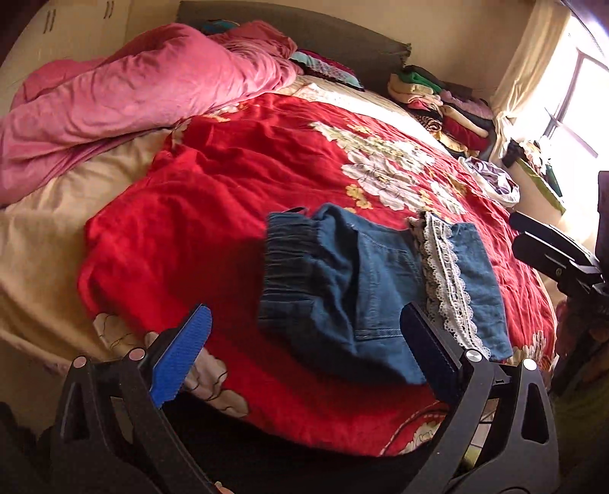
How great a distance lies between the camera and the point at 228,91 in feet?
1.411

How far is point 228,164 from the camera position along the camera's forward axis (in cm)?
30.3

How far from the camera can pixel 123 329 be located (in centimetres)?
13.1

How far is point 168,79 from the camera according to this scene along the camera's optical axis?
0.859ft

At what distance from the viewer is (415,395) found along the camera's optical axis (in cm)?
17.6

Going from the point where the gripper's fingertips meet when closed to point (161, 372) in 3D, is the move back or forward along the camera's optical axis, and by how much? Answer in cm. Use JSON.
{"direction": "back", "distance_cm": 7.2}

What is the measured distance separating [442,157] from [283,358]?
82.7 cm

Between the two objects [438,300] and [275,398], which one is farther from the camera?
[438,300]

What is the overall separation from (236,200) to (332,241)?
0.125 m

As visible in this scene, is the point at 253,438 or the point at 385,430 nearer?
the point at 253,438

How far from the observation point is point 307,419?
5.21 inches

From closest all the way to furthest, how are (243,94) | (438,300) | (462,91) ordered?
(438,300), (243,94), (462,91)

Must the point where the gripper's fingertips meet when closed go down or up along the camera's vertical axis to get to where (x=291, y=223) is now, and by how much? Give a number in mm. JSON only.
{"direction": "up", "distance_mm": 49}

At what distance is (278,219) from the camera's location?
0.586 ft

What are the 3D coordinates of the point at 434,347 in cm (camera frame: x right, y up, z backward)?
(5.0, -4.0, -7.4)

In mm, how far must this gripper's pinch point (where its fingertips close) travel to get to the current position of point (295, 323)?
28

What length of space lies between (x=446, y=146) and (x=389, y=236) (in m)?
1.794

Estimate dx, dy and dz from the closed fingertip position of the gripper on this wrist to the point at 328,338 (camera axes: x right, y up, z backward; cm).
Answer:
(1.7, -3.1, -1.9)

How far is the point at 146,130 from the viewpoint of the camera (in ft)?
1.068

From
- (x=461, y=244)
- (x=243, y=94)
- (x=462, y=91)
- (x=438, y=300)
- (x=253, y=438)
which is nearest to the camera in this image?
(x=253, y=438)

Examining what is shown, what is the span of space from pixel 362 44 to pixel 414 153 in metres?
1.724

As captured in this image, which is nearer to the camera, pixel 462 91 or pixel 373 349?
pixel 373 349

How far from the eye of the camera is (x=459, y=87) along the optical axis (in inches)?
52.06

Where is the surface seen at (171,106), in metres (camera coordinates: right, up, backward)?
(-0.228, 0.236, -0.308)

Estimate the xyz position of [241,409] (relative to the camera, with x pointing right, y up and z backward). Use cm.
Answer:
(-4.2, -11.5, -12.6)

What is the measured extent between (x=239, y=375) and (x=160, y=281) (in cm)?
10.1

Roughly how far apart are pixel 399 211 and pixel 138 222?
1.110 feet
